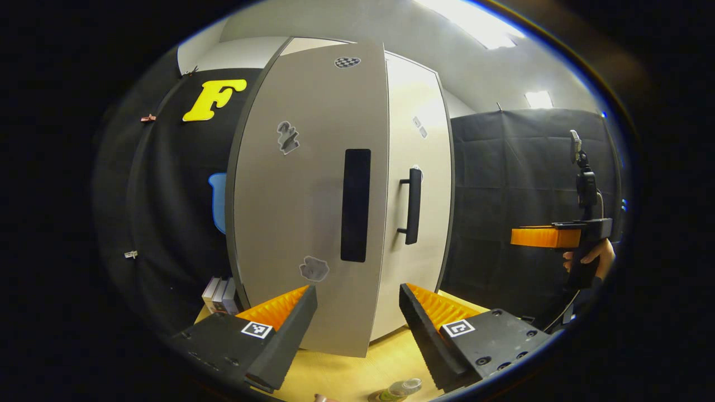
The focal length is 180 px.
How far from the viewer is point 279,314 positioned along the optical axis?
88 millimetres

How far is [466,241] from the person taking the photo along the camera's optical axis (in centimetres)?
96.0

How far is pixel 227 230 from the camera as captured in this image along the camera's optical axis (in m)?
0.26

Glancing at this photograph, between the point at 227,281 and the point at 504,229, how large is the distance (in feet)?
4.39

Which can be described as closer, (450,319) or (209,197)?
(450,319)

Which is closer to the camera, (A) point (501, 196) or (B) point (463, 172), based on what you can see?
(A) point (501, 196)

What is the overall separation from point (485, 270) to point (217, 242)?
56.49 inches

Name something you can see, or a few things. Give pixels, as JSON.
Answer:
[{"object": "cabinet", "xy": [335, 67]}, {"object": "bench", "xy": [386, 357]}, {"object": "bottle", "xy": [397, 389]}]

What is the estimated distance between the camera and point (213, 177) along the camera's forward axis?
0.57m

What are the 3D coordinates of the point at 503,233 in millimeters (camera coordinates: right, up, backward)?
(861, -192, -776)

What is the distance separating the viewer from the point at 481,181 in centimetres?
92.9

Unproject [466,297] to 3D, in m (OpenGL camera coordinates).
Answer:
(0.719, -0.696, -0.853)

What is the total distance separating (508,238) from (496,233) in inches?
3.52

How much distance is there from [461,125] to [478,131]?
0.498 feet

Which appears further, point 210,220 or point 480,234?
point 480,234

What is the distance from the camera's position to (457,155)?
1.07 metres

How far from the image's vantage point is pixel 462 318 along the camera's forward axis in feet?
0.23

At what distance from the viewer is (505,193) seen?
31.25 inches
